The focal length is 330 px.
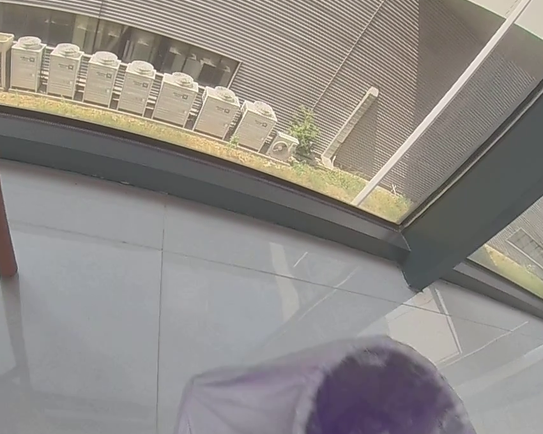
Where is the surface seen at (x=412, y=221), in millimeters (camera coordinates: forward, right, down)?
(881, 375, 1)

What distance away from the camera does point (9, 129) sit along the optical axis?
0.464 metres

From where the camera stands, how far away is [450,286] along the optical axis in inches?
38.96

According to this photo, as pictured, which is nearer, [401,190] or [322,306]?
[322,306]

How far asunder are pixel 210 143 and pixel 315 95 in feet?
0.716

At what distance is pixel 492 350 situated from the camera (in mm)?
899

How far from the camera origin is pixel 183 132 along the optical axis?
0.628 meters

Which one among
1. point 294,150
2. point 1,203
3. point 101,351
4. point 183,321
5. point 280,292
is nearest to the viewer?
point 1,203

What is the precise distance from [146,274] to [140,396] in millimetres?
185

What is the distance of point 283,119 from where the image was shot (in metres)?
0.655

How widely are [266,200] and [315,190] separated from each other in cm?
16.0

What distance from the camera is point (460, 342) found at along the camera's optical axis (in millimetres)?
816

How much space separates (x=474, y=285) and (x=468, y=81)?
0.698m

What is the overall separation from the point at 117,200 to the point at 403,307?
2.184 feet

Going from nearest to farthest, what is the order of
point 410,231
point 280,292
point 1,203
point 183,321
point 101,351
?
1. point 1,203
2. point 101,351
3. point 183,321
4. point 280,292
5. point 410,231

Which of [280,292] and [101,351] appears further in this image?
[280,292]

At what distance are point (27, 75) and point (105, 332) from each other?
1.537 feet

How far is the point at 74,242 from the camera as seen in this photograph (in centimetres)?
43.7

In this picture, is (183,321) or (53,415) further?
(183,321)

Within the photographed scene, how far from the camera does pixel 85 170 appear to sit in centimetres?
53.0

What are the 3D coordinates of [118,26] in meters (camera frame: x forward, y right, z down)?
(0.475, -0.226, -0.317)

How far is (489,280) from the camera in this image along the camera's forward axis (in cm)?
109.6

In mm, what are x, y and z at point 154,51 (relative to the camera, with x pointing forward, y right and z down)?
(518, -180, -283)
